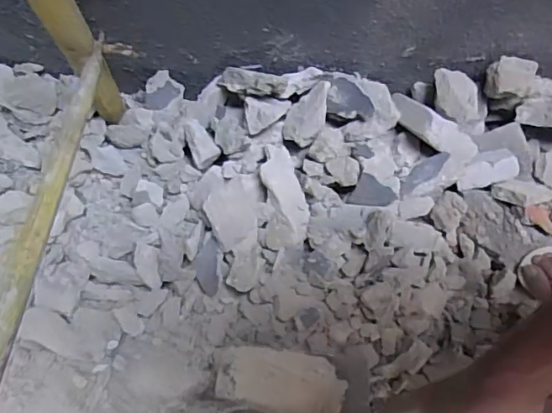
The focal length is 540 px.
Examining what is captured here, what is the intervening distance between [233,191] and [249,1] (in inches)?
10.54

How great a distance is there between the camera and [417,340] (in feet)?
2.603

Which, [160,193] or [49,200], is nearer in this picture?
[49,200]

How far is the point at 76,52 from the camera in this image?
62.5 cm

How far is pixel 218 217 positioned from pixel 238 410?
0.278 m

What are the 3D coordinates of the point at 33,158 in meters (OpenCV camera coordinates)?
(-0.358, -0.072, 0.796)

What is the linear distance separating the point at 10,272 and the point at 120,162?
433 mm

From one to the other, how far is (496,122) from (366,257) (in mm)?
420

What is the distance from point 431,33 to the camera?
829 millimetres

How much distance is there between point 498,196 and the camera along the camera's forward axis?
2.761 feet

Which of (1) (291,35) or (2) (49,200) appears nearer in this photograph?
(2) (49,200)

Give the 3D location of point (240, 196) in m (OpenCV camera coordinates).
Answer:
(-0.052, -0.014, 0.789)

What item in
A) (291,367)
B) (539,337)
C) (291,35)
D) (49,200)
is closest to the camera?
(539,337)

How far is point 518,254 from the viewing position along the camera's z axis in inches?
32.18

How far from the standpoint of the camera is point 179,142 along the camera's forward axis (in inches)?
32.24

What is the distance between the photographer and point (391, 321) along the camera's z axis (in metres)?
0.791

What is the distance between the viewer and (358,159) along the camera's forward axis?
85.2 cm

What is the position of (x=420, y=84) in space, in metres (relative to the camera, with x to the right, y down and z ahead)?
(0.261, -0.221, 0.958)

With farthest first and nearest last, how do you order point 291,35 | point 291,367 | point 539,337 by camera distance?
point 291,35
point 291,367
point 539,337

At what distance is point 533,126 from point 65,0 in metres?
0.763

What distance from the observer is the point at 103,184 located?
0.830 metres

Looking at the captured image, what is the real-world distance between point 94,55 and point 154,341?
39.9cm

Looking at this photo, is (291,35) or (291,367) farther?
(291,35)
